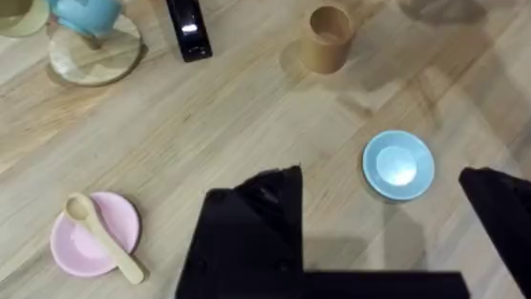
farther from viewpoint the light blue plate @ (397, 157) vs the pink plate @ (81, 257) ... The light blue plate.
